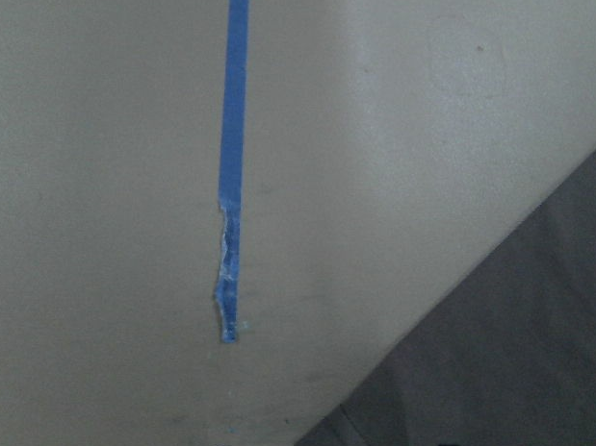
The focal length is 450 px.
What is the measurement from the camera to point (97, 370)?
0.17m

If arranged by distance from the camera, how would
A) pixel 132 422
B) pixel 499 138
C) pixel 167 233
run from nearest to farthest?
pixel 132 422 < pixel 167 233 < pixel 499 138

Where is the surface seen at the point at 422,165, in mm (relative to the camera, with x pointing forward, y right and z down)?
(203, 56, -26)

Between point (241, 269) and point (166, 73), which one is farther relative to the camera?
point (166, 73)

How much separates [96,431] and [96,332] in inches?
1.41

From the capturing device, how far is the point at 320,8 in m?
0.23

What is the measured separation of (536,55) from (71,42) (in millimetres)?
229

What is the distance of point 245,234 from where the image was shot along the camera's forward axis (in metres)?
0.19

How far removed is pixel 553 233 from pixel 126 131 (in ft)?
0.64

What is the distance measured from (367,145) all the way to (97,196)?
0.12m

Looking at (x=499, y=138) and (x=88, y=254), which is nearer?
(x=88, y=254)

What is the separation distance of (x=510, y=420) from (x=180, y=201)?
15.9cm

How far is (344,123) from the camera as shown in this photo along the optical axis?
0.21m

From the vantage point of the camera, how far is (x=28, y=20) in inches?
8.56

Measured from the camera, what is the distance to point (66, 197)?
19.1 cm

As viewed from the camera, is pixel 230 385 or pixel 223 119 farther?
pixel 223 119

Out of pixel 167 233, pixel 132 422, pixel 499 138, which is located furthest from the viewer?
pixel 499 138

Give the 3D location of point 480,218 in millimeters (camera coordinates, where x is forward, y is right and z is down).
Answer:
(196, 80, -2)

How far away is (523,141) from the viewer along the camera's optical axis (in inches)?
8.21

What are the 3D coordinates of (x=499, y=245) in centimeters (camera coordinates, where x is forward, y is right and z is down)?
(19.3, 8.7, 1.0)

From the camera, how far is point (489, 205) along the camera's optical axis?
19.8 cm

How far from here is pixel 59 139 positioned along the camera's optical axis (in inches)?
7.85

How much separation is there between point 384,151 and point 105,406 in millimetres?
155
